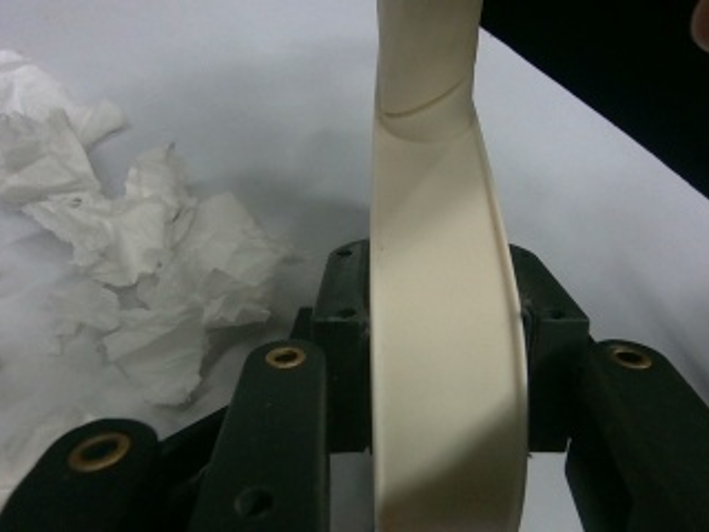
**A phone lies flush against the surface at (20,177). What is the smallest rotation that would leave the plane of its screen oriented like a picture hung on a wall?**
41°

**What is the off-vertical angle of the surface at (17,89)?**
83°

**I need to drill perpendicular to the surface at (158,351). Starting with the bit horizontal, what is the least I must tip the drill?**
35°

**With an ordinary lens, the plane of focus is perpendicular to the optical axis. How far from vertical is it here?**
48°

